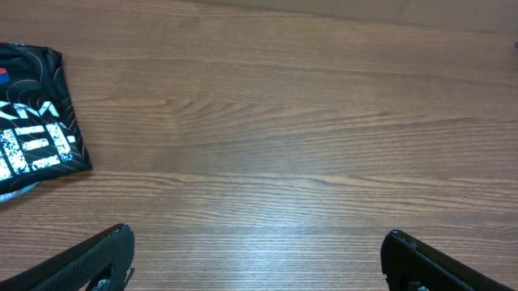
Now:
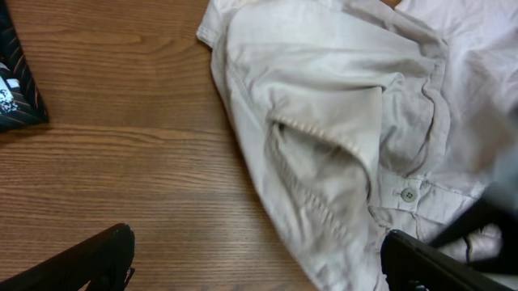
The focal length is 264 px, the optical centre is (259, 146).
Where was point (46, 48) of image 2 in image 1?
[92, 111]
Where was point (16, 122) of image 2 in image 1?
[69, 169]
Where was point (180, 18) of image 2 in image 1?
[197, 84]
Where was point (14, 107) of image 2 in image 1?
[70, 158]
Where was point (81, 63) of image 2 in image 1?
[118, 122]
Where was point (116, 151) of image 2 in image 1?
[144, 192]
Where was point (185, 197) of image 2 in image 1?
[201, 231]
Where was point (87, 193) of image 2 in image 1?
hidden
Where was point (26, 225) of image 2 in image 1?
hidden
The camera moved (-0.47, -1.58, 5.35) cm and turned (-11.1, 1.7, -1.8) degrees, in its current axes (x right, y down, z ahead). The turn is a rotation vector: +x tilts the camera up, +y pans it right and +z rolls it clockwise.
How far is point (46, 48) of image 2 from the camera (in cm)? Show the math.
Match in image 1: (92, 111)
Lens distortion: small
Without the rotation = (92, 111) rotated by (11.1, -1.7, 1.8) degrees = (74, 50)
Parallax in x = 74 - 46 = 28 px
Pixels from centre = 74 - 259 = -185 px
Depth = (focal length * move right - pixels from centre * move ahead) / parallax = (264 * (-0.47) - (-185) * 5.35) / 28 = (-124.08 - (-989.75)) / 28 = 865.67 / 28 = 30.9 cm
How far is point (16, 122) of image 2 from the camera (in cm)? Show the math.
Match in image 1: (69, 169)
Lens distortion: small
Without the rotation = (69, 169) rotated by (11.1, -1.7, 1.8) degrees = (56, 111)
Parallax in x = 56 - 16 = 40 px
Pixels from centre = 56 - 259 = -203 px
Depth = (focal length * move right - pixels from centre * move ahead) / parallax = (264 * (-0.47) - (-203) * 5.35) / 40 = (-124.08 - (-1086.05)) / 40 = 961.97 / 40 = 24.0 cm
